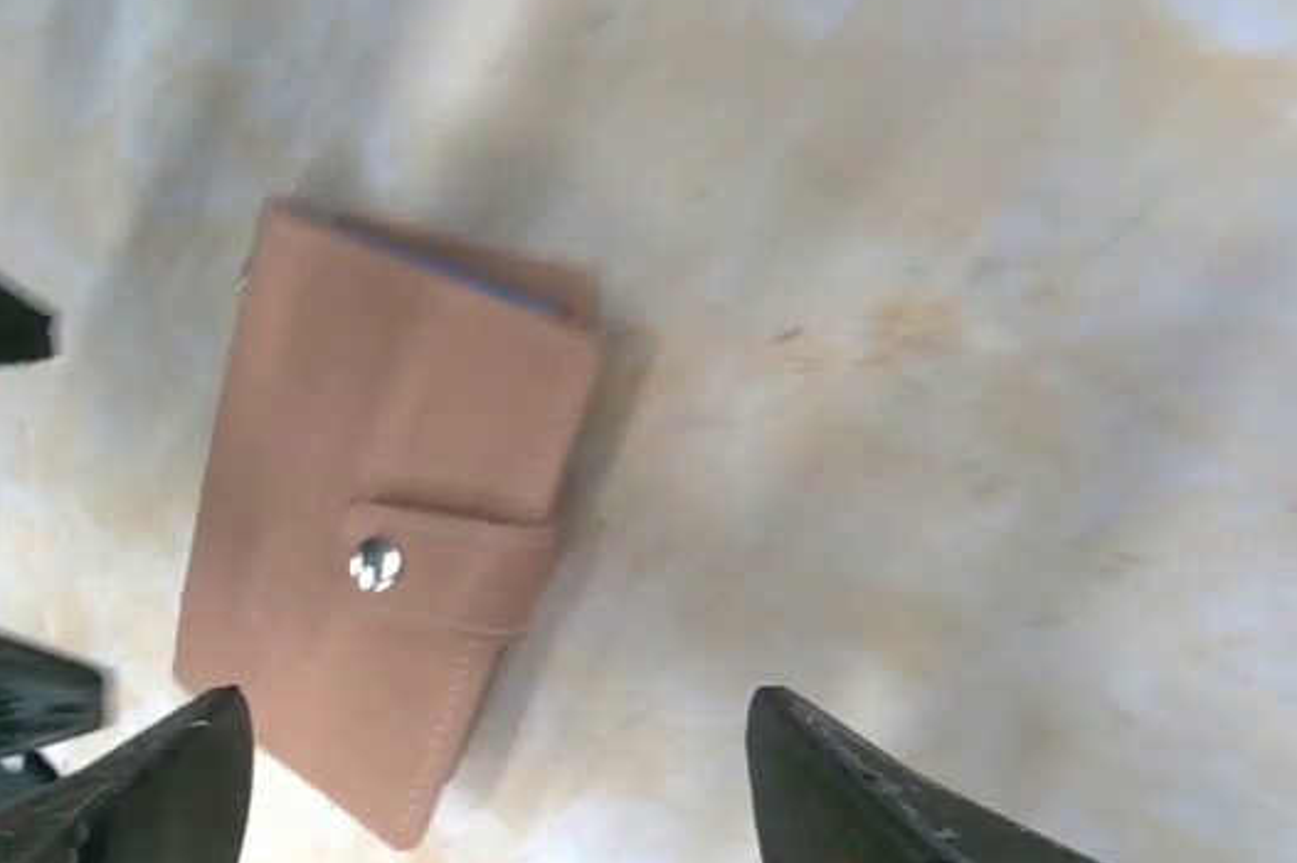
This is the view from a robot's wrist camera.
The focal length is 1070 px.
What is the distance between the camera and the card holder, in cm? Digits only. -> 18.7
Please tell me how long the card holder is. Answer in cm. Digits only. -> 11.1
